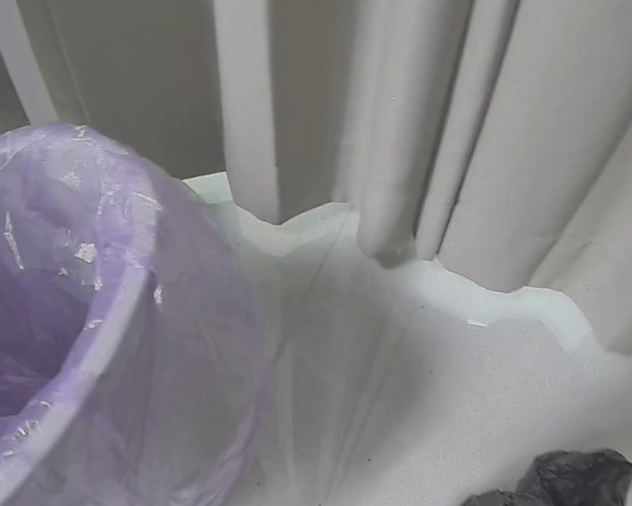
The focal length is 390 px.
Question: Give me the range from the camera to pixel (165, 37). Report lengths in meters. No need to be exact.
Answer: 0.41 meters

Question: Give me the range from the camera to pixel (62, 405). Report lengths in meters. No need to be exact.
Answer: 0.10 meters

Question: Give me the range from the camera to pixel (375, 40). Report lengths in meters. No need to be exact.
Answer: 0.36 meters

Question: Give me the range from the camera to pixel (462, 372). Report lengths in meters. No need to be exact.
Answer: 0.38 meters

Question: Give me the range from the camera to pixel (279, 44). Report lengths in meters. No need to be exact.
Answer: 0.34 meters

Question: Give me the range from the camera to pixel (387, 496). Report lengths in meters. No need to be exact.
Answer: 0.29 meters

